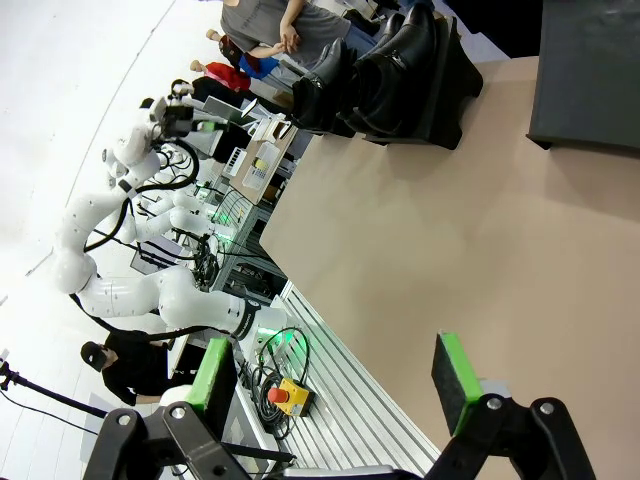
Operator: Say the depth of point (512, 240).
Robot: About 16.4 in.
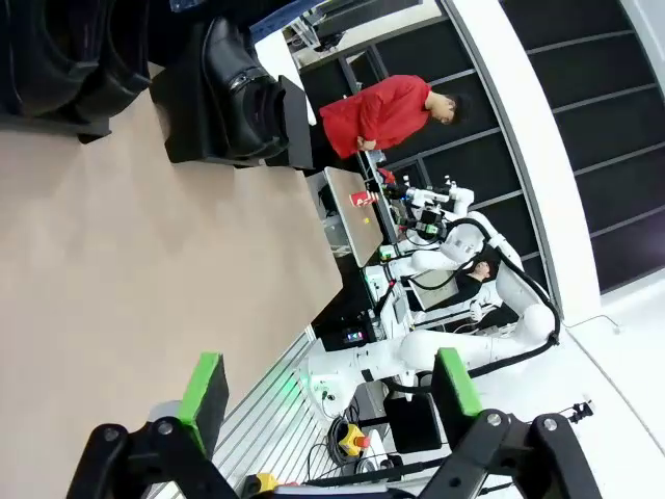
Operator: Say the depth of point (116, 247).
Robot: About 16.0 in.
